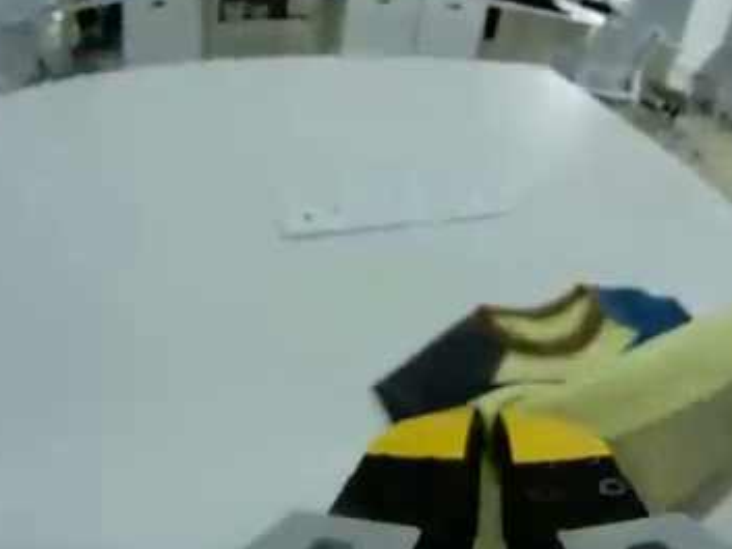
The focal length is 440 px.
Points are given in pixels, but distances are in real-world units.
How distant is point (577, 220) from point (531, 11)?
230.4 cm

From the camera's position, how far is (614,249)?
470mm

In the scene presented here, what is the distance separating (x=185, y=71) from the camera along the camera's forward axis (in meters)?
0.827

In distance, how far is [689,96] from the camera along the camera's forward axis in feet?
8.726

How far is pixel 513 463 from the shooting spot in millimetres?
87

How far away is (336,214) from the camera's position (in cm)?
49.4

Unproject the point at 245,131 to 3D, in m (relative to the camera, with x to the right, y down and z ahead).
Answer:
(-0.191, -0.207, 0.630)

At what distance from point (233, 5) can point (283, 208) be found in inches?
168.58

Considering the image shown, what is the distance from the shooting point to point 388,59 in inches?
37.77

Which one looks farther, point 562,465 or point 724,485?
point 724,485

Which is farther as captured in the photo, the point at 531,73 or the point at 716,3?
the point at 716,3

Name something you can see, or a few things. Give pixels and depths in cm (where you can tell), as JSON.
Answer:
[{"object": "white round table", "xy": [115, 278], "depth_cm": 41.1}, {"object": "thin pale strip", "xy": [395, 212], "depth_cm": 50.1}, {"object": "pale yellow garment", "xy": [716, 371]}, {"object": "yellow collar", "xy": [533, 340], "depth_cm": 36.6}]

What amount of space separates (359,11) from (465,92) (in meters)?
1.521

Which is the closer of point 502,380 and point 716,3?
point 502,380

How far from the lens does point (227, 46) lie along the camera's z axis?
3690mm

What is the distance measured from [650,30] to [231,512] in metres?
2.803

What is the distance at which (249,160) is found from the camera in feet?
1.862

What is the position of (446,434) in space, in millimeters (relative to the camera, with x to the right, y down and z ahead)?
(18, 40, 104)
